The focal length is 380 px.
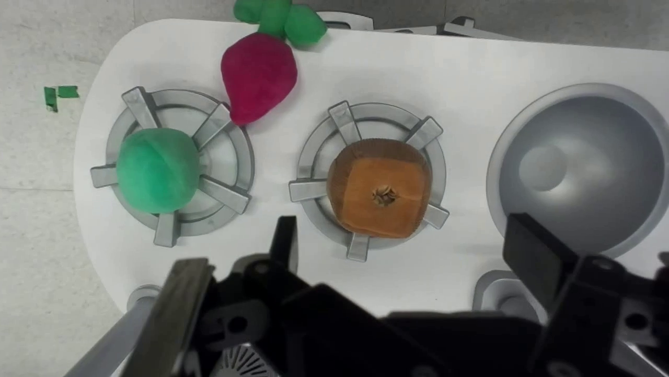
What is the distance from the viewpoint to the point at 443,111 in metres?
0.350

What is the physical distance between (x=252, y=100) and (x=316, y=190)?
0.094 metres

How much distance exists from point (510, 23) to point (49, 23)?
0.968 m

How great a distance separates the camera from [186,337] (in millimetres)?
86

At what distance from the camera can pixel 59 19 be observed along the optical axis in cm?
81.7

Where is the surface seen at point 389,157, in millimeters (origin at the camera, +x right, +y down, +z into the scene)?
(39, -24, 282)

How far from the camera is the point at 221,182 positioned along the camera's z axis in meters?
0.358

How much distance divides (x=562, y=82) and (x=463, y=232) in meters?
0.159

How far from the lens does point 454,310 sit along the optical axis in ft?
1.260

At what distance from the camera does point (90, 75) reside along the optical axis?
84.0 cm

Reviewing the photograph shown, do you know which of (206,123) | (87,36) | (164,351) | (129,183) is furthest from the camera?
(87,36)

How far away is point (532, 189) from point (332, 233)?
0.642 ft

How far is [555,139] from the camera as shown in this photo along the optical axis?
1.175ft

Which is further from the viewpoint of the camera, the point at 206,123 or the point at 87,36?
the point at 87,36

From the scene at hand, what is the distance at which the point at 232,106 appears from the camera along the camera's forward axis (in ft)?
1.048

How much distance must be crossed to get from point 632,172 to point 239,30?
37.7cm

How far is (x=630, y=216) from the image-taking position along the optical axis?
1.129 feet

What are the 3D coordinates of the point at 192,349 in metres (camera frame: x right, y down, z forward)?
(-0.032, 0.035, 0.085)

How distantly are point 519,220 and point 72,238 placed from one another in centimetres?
105.5

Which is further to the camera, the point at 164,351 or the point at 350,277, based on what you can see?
the point at 350,277

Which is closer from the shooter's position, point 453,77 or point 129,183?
point 129,183

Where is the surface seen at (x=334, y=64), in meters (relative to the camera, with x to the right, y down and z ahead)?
(-0.001, -0.113, 0.346)

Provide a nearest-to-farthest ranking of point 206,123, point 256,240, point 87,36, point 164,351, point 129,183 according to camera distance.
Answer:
point 164,351 < point 129,183 < point 206,123 < point 256,240 < point 87,36
